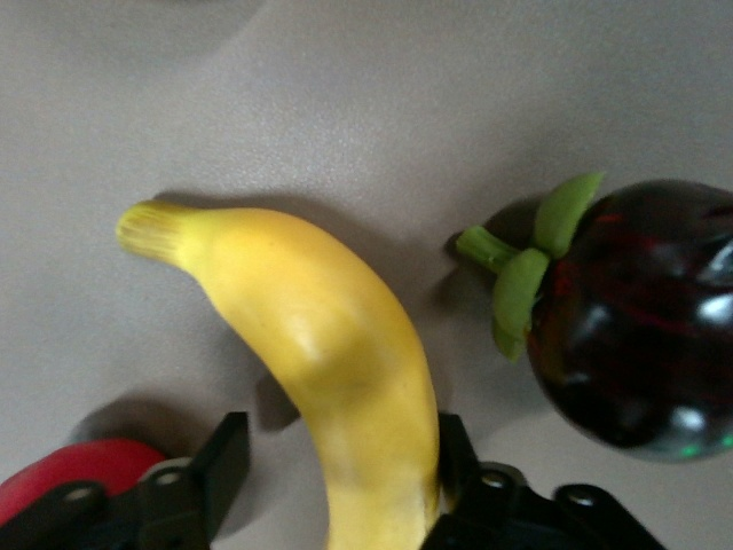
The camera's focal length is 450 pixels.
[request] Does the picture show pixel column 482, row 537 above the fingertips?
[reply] No.
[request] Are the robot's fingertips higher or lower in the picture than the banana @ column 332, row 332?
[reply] Lower.
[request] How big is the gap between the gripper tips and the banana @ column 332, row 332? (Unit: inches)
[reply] 2.9 in.
